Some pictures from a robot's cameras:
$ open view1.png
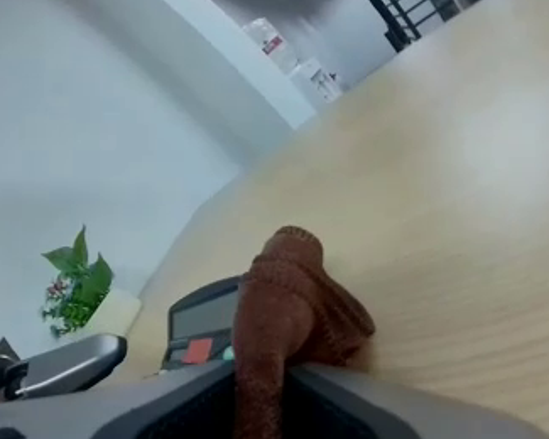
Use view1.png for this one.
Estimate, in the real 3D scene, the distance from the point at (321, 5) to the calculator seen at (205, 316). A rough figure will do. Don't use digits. six hundred twenty-four centimetres
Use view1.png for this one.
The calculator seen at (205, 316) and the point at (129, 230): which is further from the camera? the point at (129, 230)
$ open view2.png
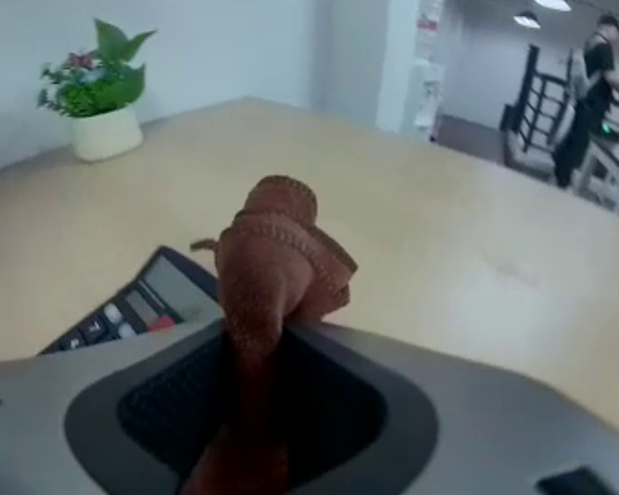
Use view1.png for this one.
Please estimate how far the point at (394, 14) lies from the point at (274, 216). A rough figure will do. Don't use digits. four hundred forty-nine centimetres
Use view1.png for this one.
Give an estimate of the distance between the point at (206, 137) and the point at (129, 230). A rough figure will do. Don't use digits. sixty centimetres
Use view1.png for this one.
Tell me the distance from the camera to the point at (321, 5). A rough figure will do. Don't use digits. four hundred thirty-eight centimetres
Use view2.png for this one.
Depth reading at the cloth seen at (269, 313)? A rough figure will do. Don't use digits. ten centimetres
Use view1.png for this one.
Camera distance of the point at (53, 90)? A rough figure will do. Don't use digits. sixty-four centimetres
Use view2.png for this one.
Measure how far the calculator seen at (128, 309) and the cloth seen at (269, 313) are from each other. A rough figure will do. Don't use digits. thirteen centimetres
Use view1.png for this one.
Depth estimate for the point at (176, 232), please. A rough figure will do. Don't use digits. eighty centimetres
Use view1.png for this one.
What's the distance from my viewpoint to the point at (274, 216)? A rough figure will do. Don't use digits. thirty-four centimetres
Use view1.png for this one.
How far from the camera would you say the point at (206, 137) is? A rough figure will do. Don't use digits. one hundred eleven centimetres
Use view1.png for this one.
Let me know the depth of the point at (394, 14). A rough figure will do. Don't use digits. three hundred six centimetres
